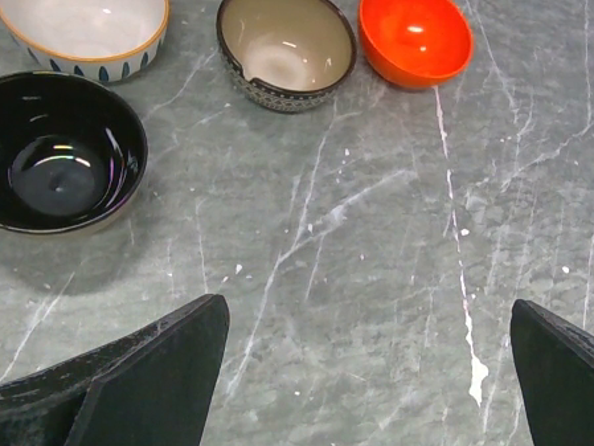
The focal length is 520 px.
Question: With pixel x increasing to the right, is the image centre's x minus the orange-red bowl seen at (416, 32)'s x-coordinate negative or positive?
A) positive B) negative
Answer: B

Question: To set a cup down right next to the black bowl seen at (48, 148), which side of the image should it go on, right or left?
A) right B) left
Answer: B

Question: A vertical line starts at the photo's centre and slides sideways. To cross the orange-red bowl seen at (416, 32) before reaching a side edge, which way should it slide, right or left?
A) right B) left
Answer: A

